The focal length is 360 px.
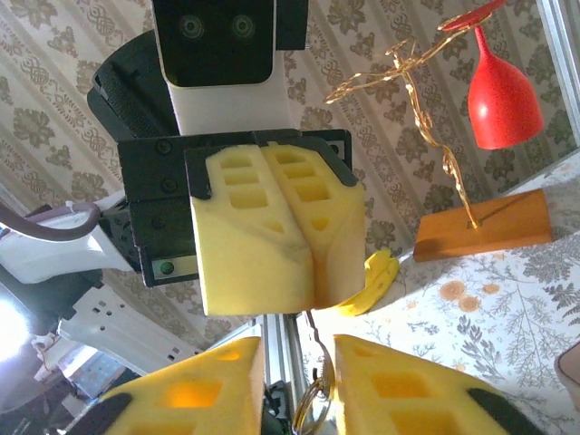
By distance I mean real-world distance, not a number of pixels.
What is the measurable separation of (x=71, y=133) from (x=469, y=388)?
2.362 ft

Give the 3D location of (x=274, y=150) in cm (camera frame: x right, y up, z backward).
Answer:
(-0.7, 2.3, -12.5)

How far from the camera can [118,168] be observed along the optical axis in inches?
25.49

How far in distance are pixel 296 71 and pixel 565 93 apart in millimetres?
527

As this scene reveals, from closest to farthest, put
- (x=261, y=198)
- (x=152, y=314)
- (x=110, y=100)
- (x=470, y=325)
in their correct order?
(x=261, y=198) → (x=110, y=100) → (x=470, y=325) → (x=152, y=314)

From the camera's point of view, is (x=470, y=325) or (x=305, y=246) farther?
(x=470, y=325)

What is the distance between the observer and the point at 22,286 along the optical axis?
35.5cm

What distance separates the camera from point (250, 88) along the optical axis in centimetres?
14.4

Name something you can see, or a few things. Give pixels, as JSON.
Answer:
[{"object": "metal ring", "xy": [311, 410]}]

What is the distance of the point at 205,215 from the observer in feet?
0.298

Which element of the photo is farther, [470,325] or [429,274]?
[429,274]

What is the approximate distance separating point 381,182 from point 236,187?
649mm

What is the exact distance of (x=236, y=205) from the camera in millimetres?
96

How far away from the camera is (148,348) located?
0.419 m

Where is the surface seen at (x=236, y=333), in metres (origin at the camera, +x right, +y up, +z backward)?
(-0.124, -0.260, -0.788)

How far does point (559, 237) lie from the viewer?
1.699 feet

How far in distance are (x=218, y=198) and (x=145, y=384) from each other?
4.8 cm

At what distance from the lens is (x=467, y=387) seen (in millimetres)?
63
